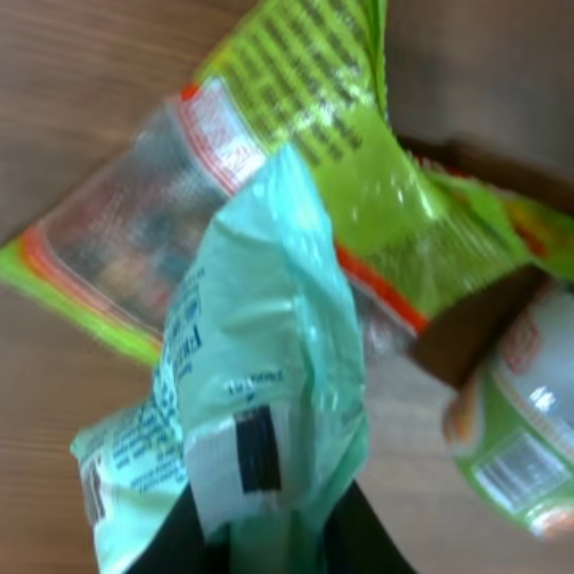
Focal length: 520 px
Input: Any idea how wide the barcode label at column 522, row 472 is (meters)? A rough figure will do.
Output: 0.02
